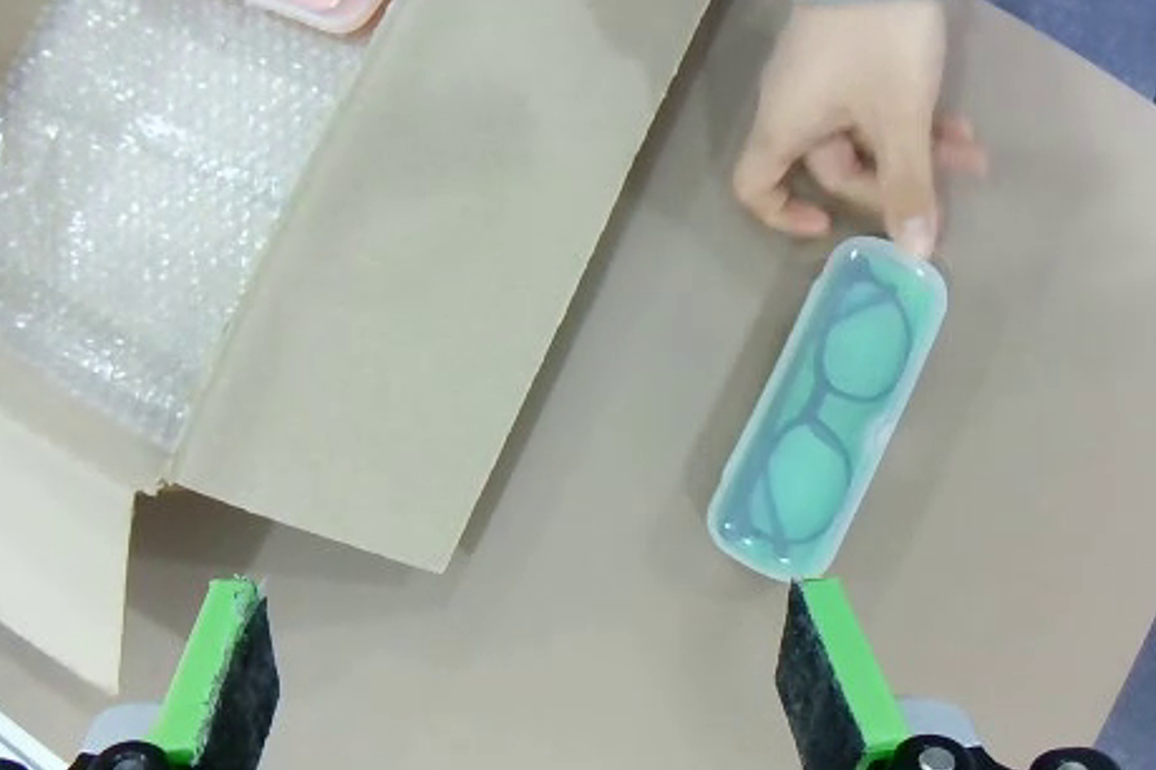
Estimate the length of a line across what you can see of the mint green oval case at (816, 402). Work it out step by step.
Real size ≈ 6.2 cm
Opposite edges: (768, 380), (889, 437)
Size in pixels = √((889 - 768)² + (437 - 380)²) = 134 px
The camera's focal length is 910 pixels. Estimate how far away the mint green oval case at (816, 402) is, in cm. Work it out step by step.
Depth = focal length × real size / size in pixels = 910 × 6.2 / 134 = 42.1 cm
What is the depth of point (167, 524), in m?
0.419
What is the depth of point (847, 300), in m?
0.401
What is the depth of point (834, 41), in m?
0.345
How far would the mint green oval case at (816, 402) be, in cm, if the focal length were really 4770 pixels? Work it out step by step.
Depth = focal length × real size / size in pixels = 4770 × 6.2 / 134 = 220.7 cm
